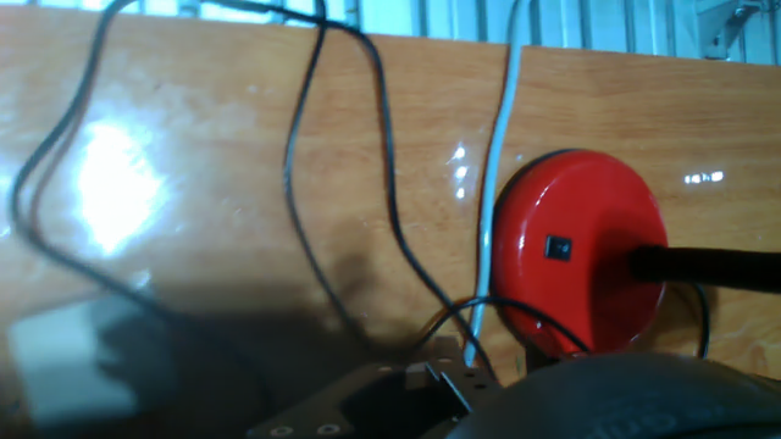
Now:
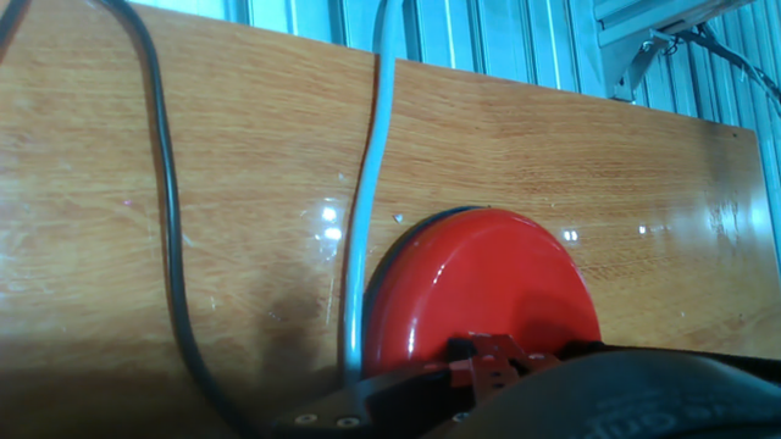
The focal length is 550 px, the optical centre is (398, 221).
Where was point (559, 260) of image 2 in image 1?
[639, 189]
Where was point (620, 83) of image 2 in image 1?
[714, 44]
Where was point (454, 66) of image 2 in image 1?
[566, 45]
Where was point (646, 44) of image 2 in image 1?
[738, 11]
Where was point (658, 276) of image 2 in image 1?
[737, 205]
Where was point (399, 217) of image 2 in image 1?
[519, 156]
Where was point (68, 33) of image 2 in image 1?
[337, 56]
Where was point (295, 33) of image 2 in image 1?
[455, 37]
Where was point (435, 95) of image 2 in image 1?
[549, 70]
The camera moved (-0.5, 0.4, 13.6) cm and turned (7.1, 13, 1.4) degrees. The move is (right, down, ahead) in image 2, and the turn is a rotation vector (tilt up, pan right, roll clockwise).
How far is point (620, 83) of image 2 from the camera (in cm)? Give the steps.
In image 1: (714, 44)
Lens distortion: small
Without the rotation = (714, 44) rotated by (-7.1, -13, -1.4) degrees = (555, 124)
Disparity in x = 555 − 620 = -65 px
Pixels from centre = 555 − 398 = 157 px
Depth = (focal length × move right − pixels from centre × move ahead) ÷ disparity = (550 × (-0.5) − 157 × 13.6) ÷ (-65) = (-275 − 2135.2) ÷ (-65) = -2410.2 ÷ (-65) = 37.1 cm
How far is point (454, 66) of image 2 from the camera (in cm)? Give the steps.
In image 1: (566, 45)
Lens distortion: small
Without the rotation = (566, 45) rotated by (-7.1, -13, -1.4) degrees = (430, 121)
Disparity in y = 121 − 66 = 55 px
Pixels from centre = 121 − 221 = -100 px
Depth = (focal length × move down − pixels from centre × move ahead) ÷ disparity = (550 × 0.4 − (-100) × 13.6) ÷ 55 = (220 − (-1360)) ÷ 55 = 1580 ÷ 55 = 28.7 cm
